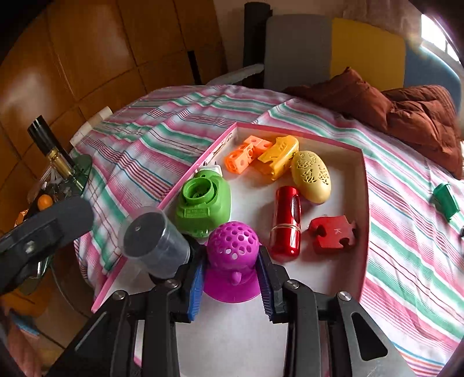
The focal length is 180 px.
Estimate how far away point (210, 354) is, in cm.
10.3
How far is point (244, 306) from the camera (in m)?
0.126
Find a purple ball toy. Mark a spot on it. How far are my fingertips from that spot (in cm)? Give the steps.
Where the fingertips would meet: at (232, 251), depth ≈ 12.9 cm
Purple ball toy: at (231, 279), depth ≈ 9.5 cm
Forward = object depth − fingertip depth = 9.5 − 12.9 = -3.4 cm
Right of the fingertips ≈ -0.1 cm
Down from the fingertips ≈ 0.7 cm
Distance = √(forward² + right² + down²) = √((-3.4)² + (-0.1)² + 0.7²) = 3.5 cm
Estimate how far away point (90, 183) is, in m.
0.275
